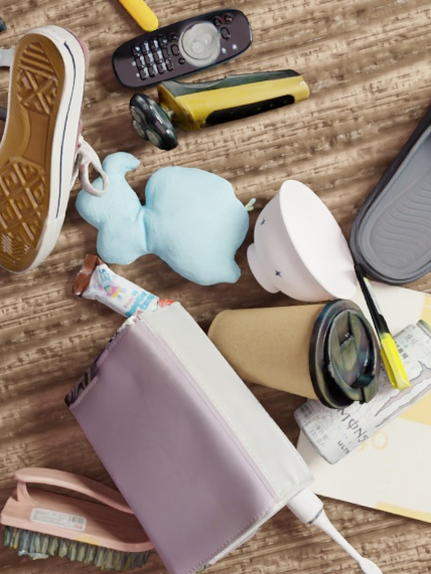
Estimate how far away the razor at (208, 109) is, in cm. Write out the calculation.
Edges: (137, 134), (299, 74)
Actual size across the view ≈ 16.1 cm
Size in the image = √((299 - 137)² + (134 - 74)²) = 173 px
Focal length ≈ 920 px
Depth = focal length · actual size / size in the image = 920 · 16.1 / 173 = 85.6 cm
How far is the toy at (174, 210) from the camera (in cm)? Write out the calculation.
Edges: (75, 199), (245, 237)
Actual size across the view ≈ 16.3 cm
Size in the image = √((245 - 75)² + (237 - 199)²) = 174 px
Depth = focal length · actual size / size in the image = 920 · 16.3 / 174 = 86.2 cm
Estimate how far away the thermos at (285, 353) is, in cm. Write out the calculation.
Edges: (214, 345), (375, 331)
Actual size across the view ≈ 14.0 cm
Size in the image = √((375 - 214)² + (345 - 331)²) = 162 px
Depth = focal length · actual size / size in the image = 920 · 14.0 / 162 = 79.5 cm
